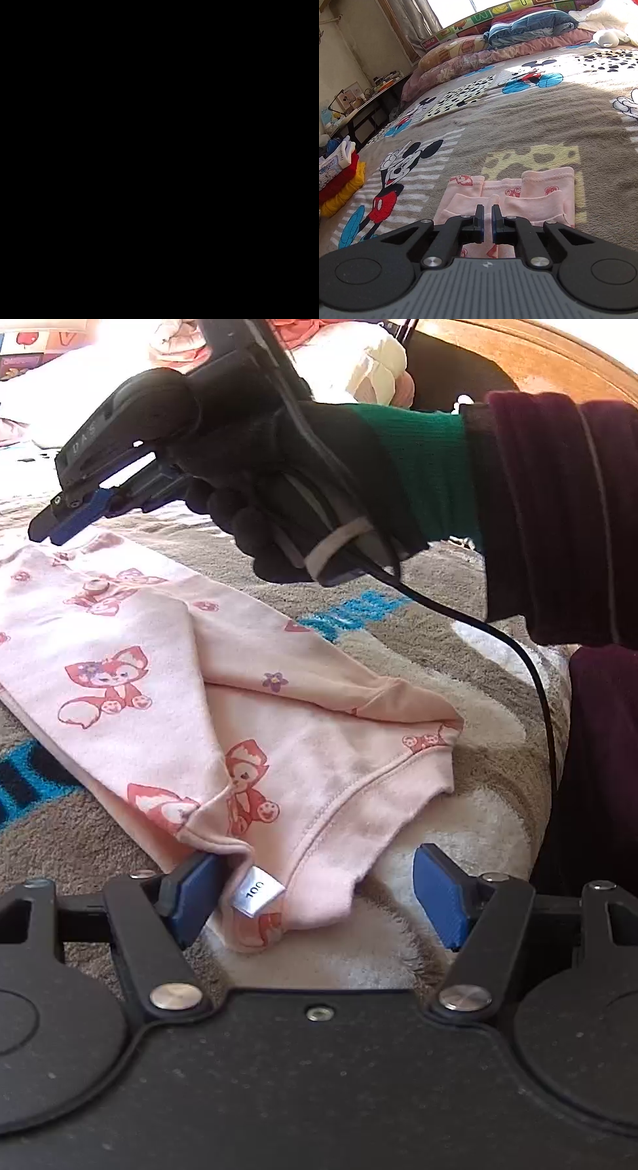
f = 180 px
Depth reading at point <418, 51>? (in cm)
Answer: Roughly 142.2 cm
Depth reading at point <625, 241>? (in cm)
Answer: Roughly 10.5 cm
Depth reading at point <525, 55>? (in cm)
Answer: Roughly 86.1 cm
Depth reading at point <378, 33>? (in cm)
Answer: Roughly 139.7 cm
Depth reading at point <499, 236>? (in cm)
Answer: Roughly 8.8 cm
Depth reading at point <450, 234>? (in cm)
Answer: Roughly 7.4 cm
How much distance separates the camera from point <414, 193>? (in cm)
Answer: Roughly 28.8 cm
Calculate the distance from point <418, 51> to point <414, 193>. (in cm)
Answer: Roughly 161.7 cm
